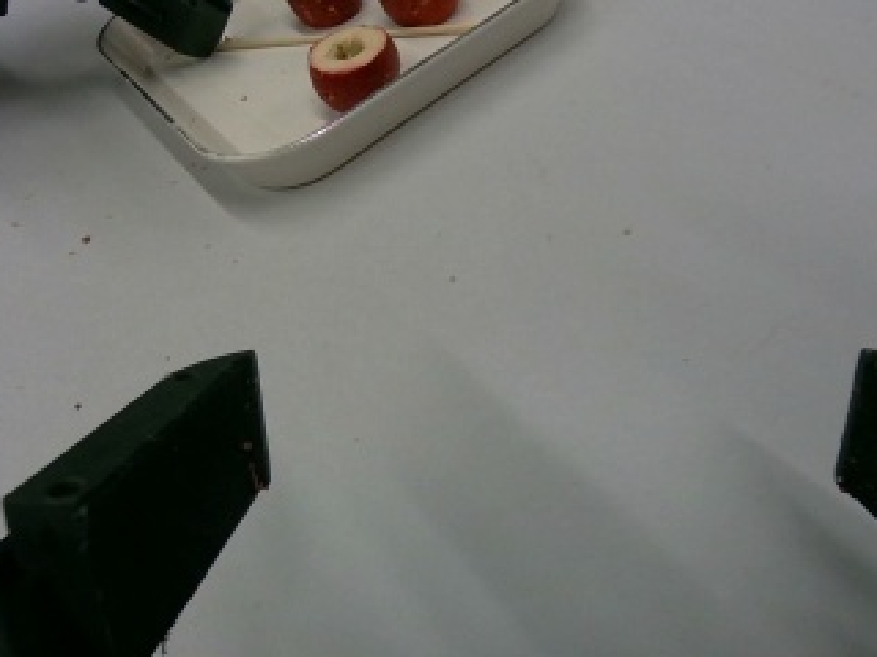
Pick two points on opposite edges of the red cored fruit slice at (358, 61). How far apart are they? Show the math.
True size ≈ 2.8 cm
Edges: (315, 83), (394, 44)
Size in pixels = √((394 − 315)² + (83 − 44)²) = 88 px
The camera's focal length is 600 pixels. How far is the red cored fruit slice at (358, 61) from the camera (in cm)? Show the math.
Depth = focal length × true size ÷ size in pixels = 600 × 2.8 ÷ 88 = 19.1 cm
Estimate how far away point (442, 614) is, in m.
0.110
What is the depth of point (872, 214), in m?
0.143
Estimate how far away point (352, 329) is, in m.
0.152
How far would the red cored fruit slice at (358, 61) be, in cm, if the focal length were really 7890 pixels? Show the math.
Depth = focal length × true size ÷ size in pixels = 7890 × 2.8 ÷ 88 = 251.0 cm
